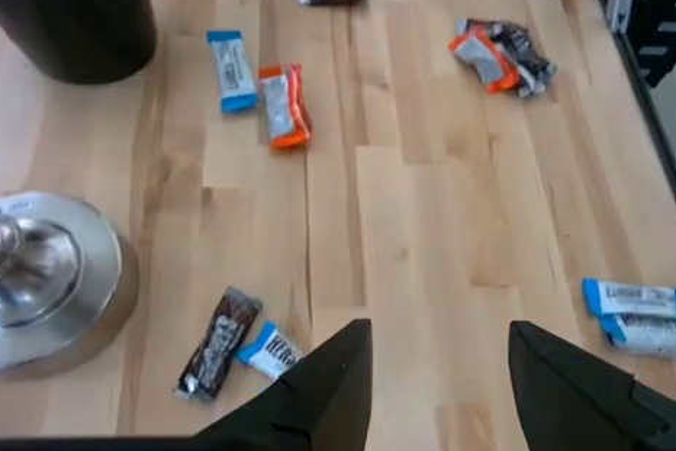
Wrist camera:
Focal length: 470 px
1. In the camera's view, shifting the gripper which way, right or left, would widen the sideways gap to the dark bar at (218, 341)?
Right
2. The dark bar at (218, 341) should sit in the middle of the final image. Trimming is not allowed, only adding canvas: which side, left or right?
Left
